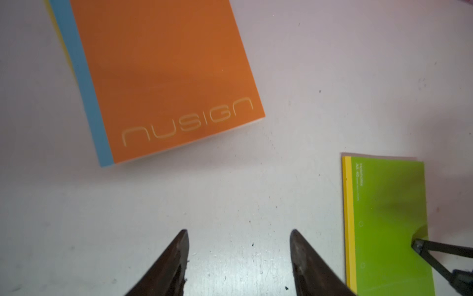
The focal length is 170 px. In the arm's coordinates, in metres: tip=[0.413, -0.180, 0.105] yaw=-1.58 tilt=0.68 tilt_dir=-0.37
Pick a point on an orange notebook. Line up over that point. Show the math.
Orange notebook: at (166, 76)
Spot straight below the gripper: (215, 209)
Error right in the image ≈ -0.052 m
Error up in the image ≈ 0.121 m
Image right, in the arm's axes = (cos(yaw), sin(yaw)) = (cos(-1.58), sin(-1.58)) = (-0.009, -1.000)
Image up, in the arm's axes = (-sin(yaw), cos(yaw)) = (1.000, -0.009)
Move = error right × image right + error up × image up = -0.052 × (-0.009, -1.000) + 0.121 × (1.000, -0.009) = (0.121, 0.051) m
Target = tip + move = (0.413, -0.180) + (0.121, 0.051) = (0.534, -0.129) m
Length of the move = √(0.121² + 0.051²) = 0.131 m
Lined up already (within 0.02 m)? 0.131 ≥ 0.02, so no
